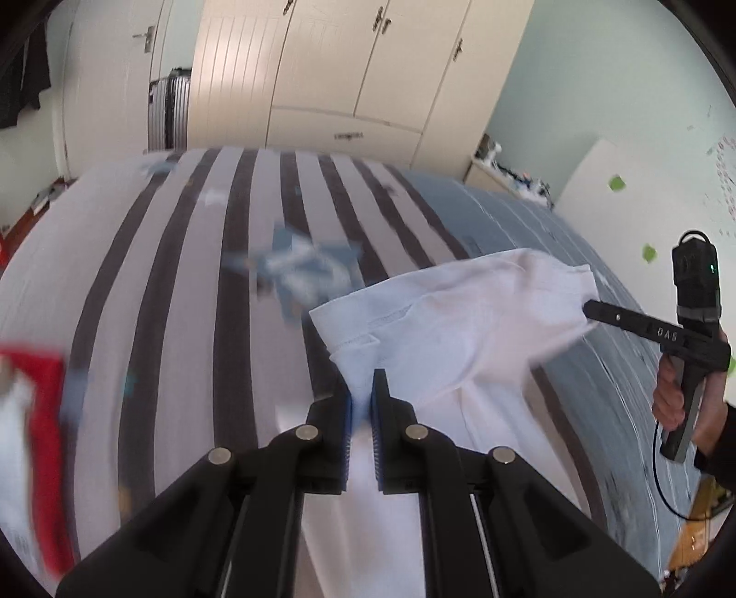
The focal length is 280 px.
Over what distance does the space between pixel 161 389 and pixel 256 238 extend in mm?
275

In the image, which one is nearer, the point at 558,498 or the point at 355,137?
the point at 558,498

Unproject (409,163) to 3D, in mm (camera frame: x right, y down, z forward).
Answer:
(252, -736, 1366)

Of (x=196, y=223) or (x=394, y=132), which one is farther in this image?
(x=394, y=132)

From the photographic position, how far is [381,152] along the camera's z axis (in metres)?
1.312

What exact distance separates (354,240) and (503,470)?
42.4 cm

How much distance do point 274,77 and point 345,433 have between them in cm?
147.8

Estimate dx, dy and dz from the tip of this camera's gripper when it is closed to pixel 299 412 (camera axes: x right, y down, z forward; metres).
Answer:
(-0.063, 0.077, 0.134)

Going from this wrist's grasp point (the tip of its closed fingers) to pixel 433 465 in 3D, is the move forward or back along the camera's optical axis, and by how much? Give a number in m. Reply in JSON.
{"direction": "back", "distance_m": 0.065}

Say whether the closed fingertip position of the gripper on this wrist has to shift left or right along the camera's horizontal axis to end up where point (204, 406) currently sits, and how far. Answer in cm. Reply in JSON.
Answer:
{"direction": "left", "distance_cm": 15.5}

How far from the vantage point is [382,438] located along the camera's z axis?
0.266 ft

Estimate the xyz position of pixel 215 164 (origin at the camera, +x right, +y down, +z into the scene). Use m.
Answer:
(-0.357, -0.333, 0.562)

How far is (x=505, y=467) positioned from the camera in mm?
61

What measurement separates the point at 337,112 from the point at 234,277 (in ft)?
3.892

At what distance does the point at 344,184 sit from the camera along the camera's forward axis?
0.592m

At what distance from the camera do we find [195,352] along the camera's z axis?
0.268 metres

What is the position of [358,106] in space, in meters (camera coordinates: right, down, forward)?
(-0.017, -0.942, 1.127)

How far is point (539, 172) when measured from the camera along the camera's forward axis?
1213 millimetres

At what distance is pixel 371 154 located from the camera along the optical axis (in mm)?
1315

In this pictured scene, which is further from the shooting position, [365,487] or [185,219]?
[185,219]

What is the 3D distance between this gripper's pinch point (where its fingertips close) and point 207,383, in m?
0.204

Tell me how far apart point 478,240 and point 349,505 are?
567 mm

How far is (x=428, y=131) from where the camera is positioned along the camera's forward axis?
48.65 inches

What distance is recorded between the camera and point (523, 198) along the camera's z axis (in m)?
1.102

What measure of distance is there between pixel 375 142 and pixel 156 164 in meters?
1.066

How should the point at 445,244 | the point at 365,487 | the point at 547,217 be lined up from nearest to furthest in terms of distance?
the point at 365,487 < the point at 445,244 < the point at 547,217

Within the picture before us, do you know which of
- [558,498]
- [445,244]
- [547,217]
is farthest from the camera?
[547,217]
